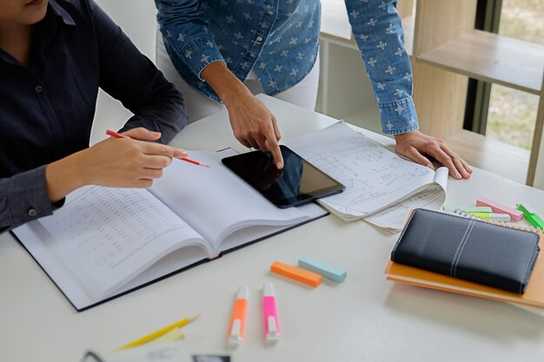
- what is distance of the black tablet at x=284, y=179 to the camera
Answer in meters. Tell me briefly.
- It's roughly 1.63 metres from the lens.
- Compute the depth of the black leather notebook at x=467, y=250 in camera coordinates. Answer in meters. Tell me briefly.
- 1.41 metres.
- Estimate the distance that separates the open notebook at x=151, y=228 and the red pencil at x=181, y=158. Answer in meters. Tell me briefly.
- It comes to 0.11 metres.
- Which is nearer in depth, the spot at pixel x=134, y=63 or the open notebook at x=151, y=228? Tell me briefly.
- That's the open notebook at x=151, y=228.
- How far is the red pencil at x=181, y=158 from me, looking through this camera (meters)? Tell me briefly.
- Looks like 1.52 metres.
